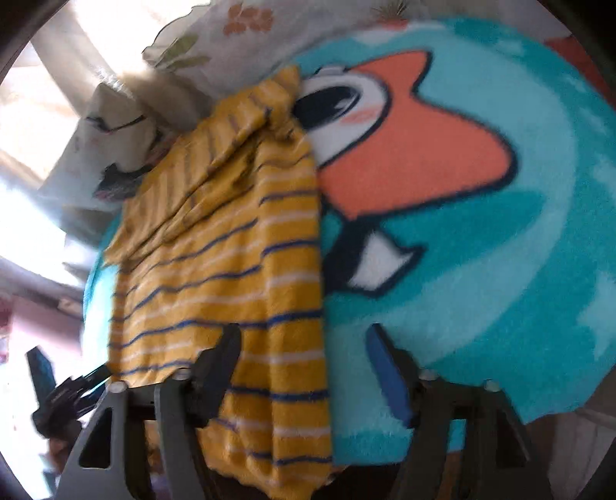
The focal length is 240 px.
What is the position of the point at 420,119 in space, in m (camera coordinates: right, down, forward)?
(0.095, -0.119, 0.151)

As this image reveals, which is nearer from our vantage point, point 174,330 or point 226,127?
point 174,330

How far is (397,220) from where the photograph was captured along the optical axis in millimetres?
135

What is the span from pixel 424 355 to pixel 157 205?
0.372 meters

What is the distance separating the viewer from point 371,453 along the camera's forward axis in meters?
0.092

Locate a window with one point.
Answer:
(35, 115)

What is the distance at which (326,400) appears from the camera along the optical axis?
110 mm

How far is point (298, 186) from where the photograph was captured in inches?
6.67

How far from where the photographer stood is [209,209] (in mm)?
221

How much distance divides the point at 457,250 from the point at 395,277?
0.130 ft

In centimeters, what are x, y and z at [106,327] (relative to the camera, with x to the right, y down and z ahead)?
(-37.8, 12.1, 32.2)

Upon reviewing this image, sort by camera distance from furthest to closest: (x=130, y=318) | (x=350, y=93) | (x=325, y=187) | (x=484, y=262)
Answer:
(x=130, y=318) > (x=350, y=93) > (x=325, y=187) > (x=484, y=262)

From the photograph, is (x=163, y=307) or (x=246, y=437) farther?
(x=163, y=307)

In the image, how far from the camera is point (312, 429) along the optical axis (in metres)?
0.102

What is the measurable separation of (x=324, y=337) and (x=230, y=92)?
1.486 feet

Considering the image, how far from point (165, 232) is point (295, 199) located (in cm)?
18.1

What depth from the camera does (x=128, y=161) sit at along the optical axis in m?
0.365

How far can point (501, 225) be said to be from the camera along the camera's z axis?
9.9cm
